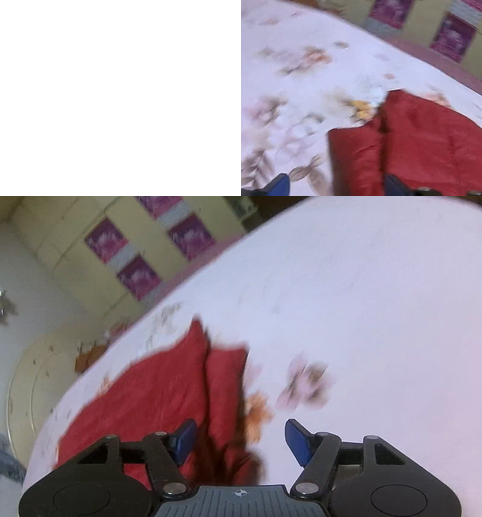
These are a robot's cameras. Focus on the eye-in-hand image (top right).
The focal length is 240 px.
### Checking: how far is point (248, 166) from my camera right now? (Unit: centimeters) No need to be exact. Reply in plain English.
Point (248, 166) lies at roughly 20 centimeters from the camera.

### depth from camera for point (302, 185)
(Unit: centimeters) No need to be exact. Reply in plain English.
Point (302, 185) sits 21 centimeters from the camera.

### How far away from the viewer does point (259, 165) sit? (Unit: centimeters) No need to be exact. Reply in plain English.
Along the camera's viewing axis, point (259, 165) is 21 centimeters out.

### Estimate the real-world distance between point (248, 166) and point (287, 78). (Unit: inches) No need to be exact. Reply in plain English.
The estimated distance from point (287, 78) to point (248, 166) is 7 inches.

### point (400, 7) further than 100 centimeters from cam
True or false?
true

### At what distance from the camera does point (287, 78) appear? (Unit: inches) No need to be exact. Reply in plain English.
From where the picture was taken, point (287, 78) is about 14 inches away.

